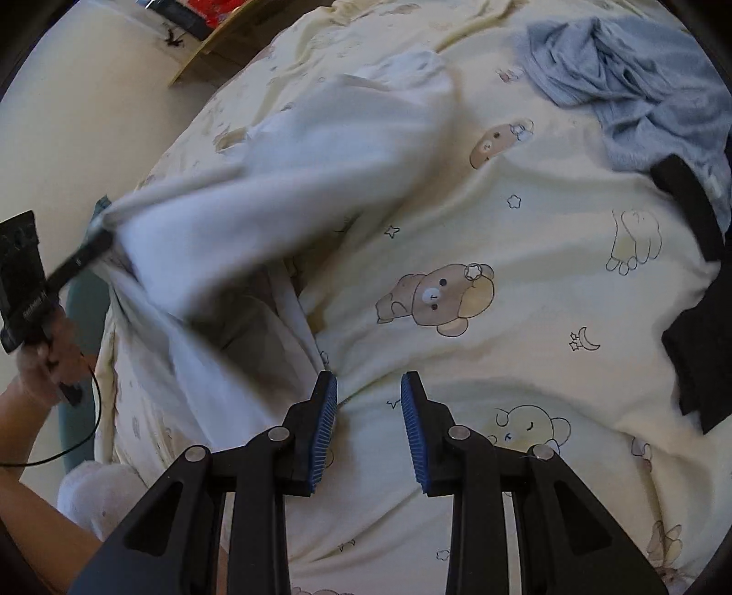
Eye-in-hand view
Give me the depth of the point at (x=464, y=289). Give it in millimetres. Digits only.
150
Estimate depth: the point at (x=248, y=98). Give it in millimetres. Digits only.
413
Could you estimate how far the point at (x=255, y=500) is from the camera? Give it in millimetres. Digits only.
52
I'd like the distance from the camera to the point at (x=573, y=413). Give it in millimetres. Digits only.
108
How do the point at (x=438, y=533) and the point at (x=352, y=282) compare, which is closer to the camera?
point at (x=438, y=533)
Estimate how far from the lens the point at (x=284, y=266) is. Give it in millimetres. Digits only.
204
